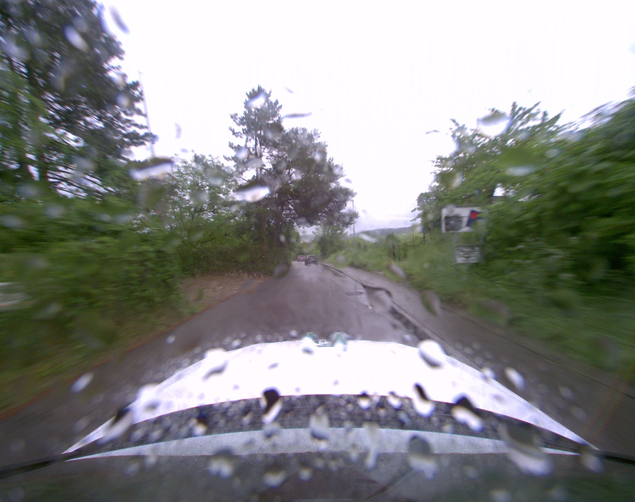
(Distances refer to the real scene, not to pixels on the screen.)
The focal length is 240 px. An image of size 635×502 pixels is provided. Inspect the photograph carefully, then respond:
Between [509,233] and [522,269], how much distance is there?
1.66 meters

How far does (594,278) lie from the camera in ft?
13.5

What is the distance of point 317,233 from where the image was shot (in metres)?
45.9

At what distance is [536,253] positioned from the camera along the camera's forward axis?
4503 mm

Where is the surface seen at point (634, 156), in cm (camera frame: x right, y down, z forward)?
(506, -149, 385)

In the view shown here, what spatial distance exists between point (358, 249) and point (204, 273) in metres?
19.4

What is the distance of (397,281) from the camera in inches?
404

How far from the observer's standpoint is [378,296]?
24.9ft

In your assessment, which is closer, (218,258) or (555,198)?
(555,198)

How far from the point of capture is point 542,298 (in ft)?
12.8

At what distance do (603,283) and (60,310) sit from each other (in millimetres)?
8630

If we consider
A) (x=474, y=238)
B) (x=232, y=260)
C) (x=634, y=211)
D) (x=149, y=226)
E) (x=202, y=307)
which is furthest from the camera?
(x=232, y=260)

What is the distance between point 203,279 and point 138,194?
17.7 feet

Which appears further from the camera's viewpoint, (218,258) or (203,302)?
(218,258)

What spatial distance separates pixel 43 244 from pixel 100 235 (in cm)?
88

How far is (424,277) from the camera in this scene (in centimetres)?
754

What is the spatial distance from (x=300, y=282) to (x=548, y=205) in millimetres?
9699

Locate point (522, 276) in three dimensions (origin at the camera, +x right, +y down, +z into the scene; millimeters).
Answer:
(3724, 484, 4411)

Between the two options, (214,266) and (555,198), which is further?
(214,266)

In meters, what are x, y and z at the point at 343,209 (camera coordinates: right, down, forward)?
(1.62, -2.99, 17.94)

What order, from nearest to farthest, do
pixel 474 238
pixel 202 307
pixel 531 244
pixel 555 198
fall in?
pixel 555 198 → pixel 531 244 → pixel 202 307 → pixel 474 238

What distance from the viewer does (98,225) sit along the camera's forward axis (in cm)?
497

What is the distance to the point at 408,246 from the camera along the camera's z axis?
736 inches
